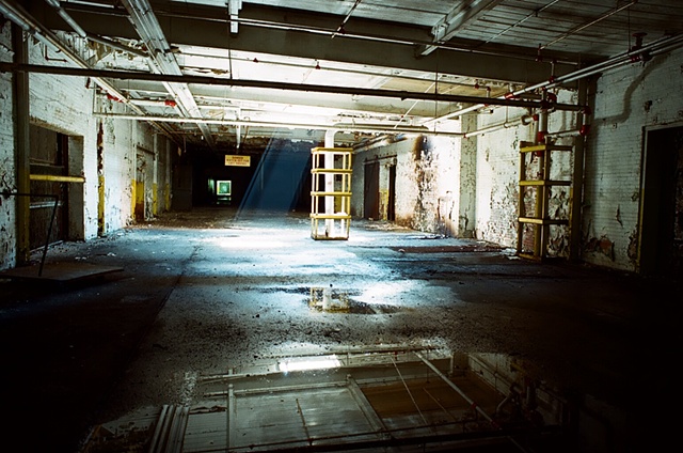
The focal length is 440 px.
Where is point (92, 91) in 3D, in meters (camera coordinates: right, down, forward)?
(-5.13, -2.78, 9.14)

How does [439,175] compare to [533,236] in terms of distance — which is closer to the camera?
[533,236]

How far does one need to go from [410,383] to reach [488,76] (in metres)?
6.43

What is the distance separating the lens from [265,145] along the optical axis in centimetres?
2092

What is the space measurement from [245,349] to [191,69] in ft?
21.4

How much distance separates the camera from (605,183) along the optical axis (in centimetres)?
718

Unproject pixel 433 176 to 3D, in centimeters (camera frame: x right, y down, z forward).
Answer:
(270, -145, 1298)

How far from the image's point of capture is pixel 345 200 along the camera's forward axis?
10.5 meters

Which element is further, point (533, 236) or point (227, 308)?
point (533, 236)

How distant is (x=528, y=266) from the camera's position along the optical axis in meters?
7.16

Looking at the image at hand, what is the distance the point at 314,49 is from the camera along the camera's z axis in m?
6.72

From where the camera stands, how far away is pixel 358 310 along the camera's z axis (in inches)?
167

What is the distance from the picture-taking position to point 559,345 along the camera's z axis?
10.8 feet

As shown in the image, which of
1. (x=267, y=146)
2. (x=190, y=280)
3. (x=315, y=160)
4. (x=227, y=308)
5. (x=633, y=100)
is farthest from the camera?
(x=267, y=146)

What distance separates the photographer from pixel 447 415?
222cm

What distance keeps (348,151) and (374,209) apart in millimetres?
8816

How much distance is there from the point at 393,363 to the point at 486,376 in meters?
0.58

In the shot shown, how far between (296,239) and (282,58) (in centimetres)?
437

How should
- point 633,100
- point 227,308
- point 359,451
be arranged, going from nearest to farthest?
point 359,451
point 227,308
point 633,100

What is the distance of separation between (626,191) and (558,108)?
1665 millimetres

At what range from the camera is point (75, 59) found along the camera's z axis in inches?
241

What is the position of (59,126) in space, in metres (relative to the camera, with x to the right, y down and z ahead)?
(-4.81, -1.70, 7.57)

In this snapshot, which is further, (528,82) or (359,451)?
(528,82)
